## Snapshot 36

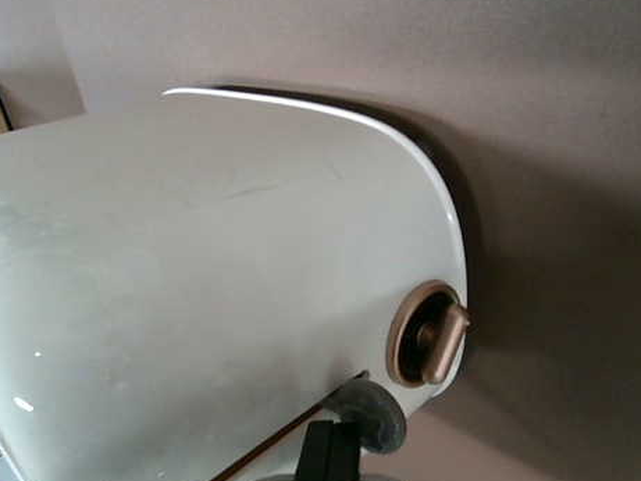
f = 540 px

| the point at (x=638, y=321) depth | 0.168m. |
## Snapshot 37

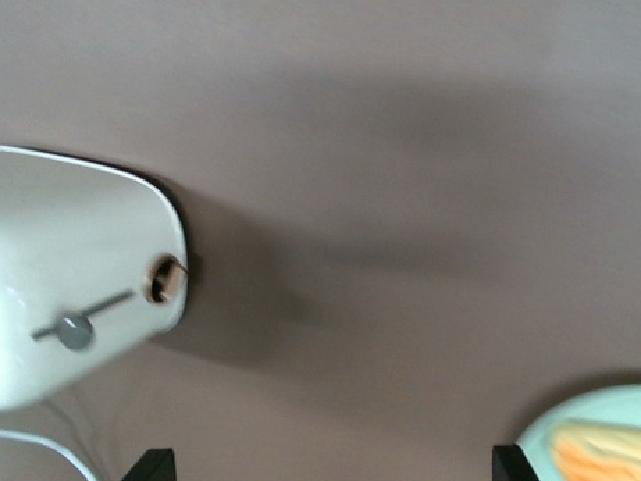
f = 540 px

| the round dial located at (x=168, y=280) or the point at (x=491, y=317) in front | The point at (x=491, y=317). |
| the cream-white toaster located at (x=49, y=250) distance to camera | 0.335m. |
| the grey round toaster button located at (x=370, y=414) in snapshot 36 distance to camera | 0.150m. |
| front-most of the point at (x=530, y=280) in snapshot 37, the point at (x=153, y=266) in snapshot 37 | The point at (x=530, y=280) in snapshot 37. |
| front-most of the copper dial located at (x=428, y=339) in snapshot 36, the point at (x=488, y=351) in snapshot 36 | The copper dial located at (x=428, y=339) in snapshot 36. |
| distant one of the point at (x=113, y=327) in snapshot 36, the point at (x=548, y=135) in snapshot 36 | The point at (x=548, y=135) in snapshot 36. |
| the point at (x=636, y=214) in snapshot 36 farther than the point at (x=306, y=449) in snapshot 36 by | 0.023m. |
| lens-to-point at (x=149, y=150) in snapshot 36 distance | 0.196m. |
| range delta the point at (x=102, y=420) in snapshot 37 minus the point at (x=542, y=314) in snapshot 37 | 0.216m. |
